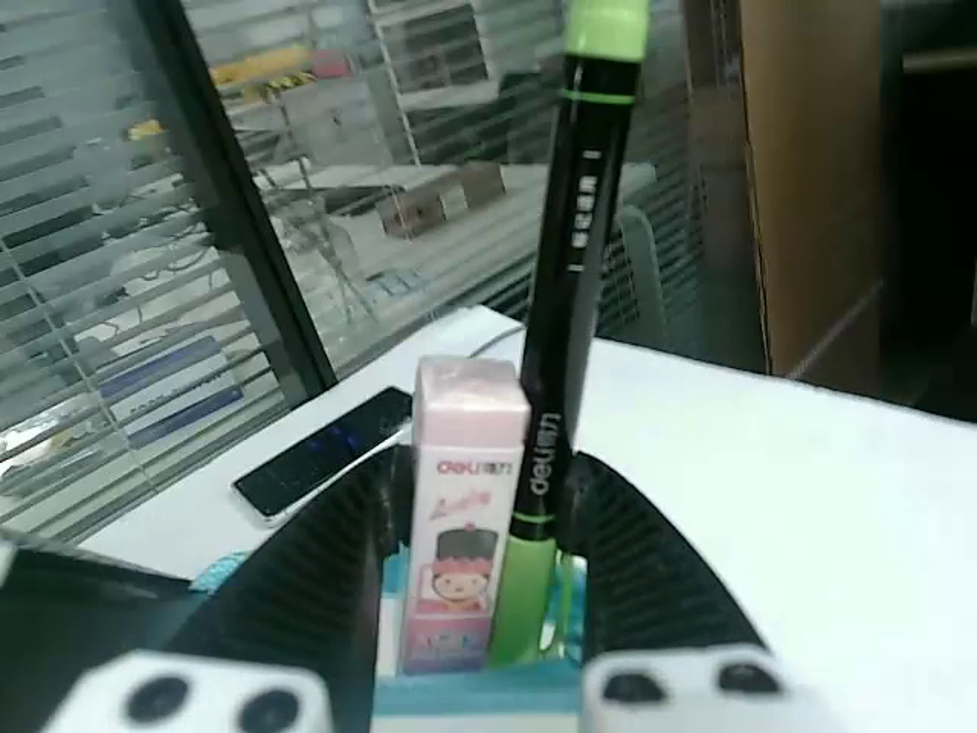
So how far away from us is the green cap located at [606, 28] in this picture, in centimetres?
I'd estimate 10.2cm.
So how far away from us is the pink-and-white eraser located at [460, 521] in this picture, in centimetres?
I'd estimate 13.0cm.
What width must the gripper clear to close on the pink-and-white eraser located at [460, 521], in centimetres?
Best guess: 1.9cm.
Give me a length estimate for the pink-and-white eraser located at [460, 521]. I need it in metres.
My estimate is 0.065m.
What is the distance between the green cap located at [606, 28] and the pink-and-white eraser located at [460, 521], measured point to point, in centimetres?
I'd say 8.7cm.
